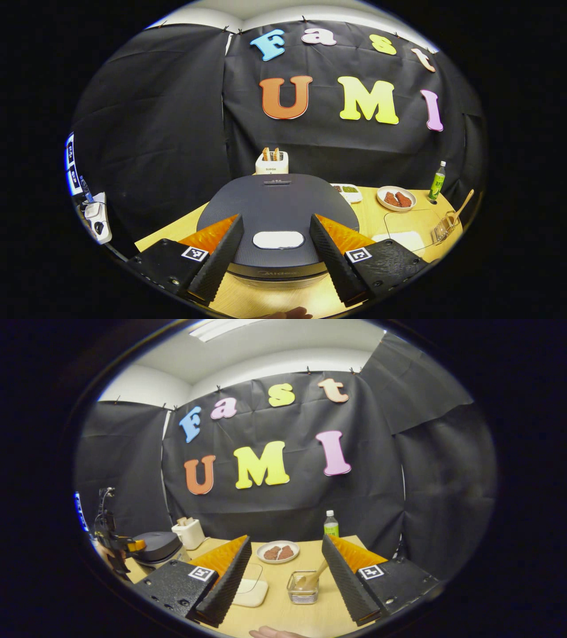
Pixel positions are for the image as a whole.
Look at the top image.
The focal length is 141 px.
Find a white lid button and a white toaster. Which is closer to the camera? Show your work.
White lid button: at (278, 239), depth ≈ 12.4 cm
White toaster: at (272, 163), depth ≈ 47.1 cm
Comparison: 12.4 < 47.1
Closer to the camera: white lid button
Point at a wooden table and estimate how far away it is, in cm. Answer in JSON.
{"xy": [177, 226], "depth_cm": 29.1}
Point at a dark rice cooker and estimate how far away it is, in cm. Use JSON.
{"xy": [277, 201], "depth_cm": 19.6}
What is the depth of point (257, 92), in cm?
72.8
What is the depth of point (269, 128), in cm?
74.6
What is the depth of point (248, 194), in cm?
21.2
